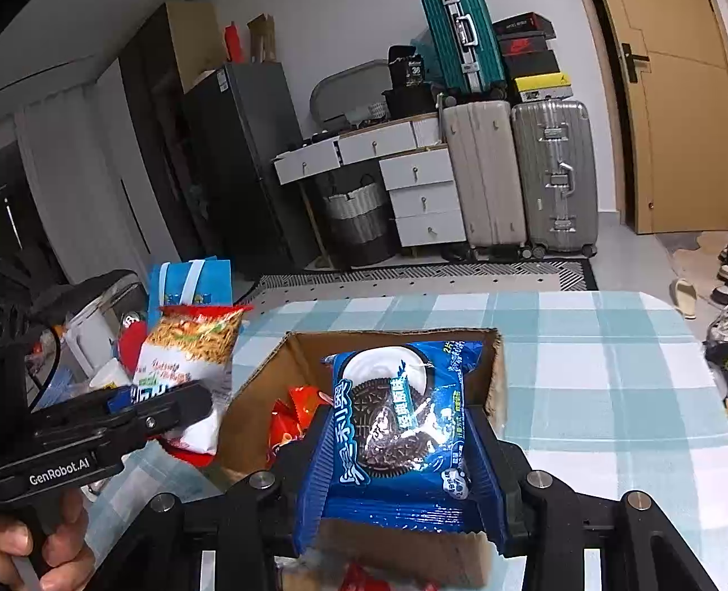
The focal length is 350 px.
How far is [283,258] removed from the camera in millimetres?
2348

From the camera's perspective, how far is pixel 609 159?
5.344 ft

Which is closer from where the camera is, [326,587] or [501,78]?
[326,587]

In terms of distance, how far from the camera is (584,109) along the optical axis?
3.927 feet

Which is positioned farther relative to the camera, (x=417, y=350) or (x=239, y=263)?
(x=239, y=263)

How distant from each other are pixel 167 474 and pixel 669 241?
7.846 feet

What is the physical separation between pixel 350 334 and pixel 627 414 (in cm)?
28.0

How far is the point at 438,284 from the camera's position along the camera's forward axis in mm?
1738

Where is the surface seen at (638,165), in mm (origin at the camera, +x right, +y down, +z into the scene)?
(1526, -808, 1422)

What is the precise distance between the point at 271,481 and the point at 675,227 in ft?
7.958

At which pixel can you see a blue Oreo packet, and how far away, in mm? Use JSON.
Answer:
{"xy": [403, 419], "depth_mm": 106}

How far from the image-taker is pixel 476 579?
0.501 feet

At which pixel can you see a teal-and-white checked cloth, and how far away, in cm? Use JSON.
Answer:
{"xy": [609, 391], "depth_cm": 27.9}

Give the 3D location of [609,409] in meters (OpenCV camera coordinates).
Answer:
(0.237, 0.106, 0.261)

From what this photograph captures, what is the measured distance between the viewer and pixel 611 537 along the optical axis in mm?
50

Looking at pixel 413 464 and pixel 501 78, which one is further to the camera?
pixel 501 78

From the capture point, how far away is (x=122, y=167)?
102.73 inches

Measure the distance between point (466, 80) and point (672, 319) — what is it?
1570 mm

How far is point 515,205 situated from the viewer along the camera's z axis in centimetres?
160.1
